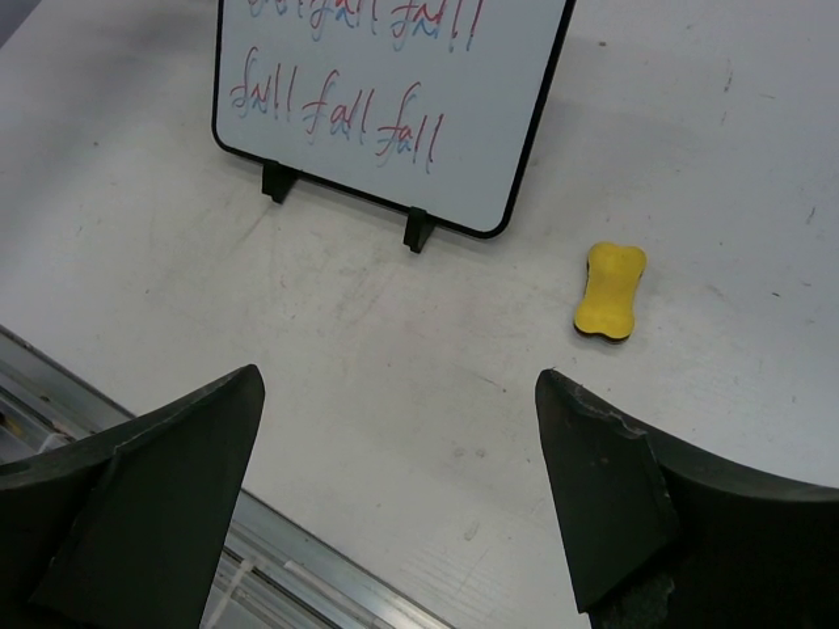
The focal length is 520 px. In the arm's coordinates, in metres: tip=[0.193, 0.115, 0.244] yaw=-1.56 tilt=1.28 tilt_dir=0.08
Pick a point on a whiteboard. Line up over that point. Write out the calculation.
Whiteboard: pixel (407, 104)
Going straight down, the gripper lands at: (481, 467)
Offset right in the picture ≈ -0.039 m
Offset up in the picture ≈ 0.258 m
Picture right, in the arm's axes = (cos(yaw), sin(yaw)) = (cos(-1.56), sin(-1.56)) = (0.011, -1.000)
Picture up, in the arm's axes = (-sin(yaw), cos(yaw)) = (1.000, 0.011)
Move = offset right * picture right + offset up * picture up = -0.039 * (0.011, -1.000) + 0.258 * (1.000, 0.011) = (0.258, 0.042) m
New position = tip + move = (0.193, 0.115) + (0.258, 0.042) = (0.451, 0.157) m
Length of the move = sqrt(0.258^2 + 0.042^2) = 0.261 m
Already lined up (within 0.02 m)? 0.261 >= 0.02, so no
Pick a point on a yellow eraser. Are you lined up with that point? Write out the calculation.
Yellow eraser: pixel (616, 267)
Going straight down, the gripper lands at: (481, 467)
Offset right in the picture ≈ 0.104 m
Offset up in the picture ≈ 0.134 m
Picture right, in the arm's axes = (cos(yaw), sin(yaw)) = (cos(-1.56), sin(-1.56)) = (0.011, -1.000)
Picture up, in the arm's axes = (-sin(yaw), cos(yaw)) = (1.000, 0.011)
Move = offset right * picture right + offset up * picture up = 0.104 * (0.011, -1.000) + 0.134 * (1.000, 0.011) = (0.135, -0.103) m
New position = tip + move = (0.193, 0.115) + (0.135, -0.103) = (0.328, 0.012) m
Length of the move = sqrt(0.135^2 + (-0.103)^2) = 0.170 m
Lined up (within 0.02 m)? 0.170 >= 0.02, so no
